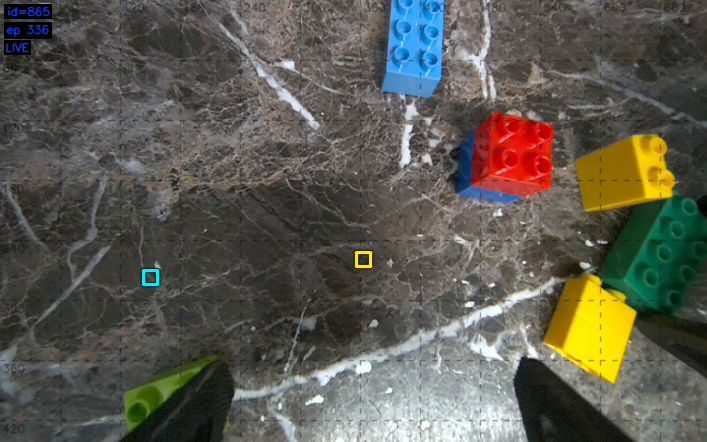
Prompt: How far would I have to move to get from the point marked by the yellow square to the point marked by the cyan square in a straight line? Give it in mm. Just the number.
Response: 108

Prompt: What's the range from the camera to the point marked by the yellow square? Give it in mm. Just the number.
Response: 164

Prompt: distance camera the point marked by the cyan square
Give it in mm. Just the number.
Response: 156

